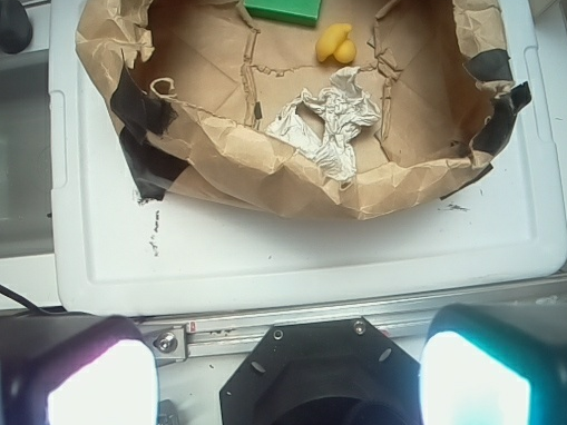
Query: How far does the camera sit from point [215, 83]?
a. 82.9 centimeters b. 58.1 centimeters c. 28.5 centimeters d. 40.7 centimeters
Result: c
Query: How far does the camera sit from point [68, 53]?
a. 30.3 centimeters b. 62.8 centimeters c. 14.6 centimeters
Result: a
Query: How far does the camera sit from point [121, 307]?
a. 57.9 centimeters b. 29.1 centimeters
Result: b
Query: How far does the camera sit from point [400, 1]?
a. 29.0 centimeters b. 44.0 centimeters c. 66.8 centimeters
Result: a
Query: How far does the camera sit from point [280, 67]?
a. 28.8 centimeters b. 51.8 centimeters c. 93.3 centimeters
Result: a
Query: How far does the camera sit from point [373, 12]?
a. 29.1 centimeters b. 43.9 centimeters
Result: a
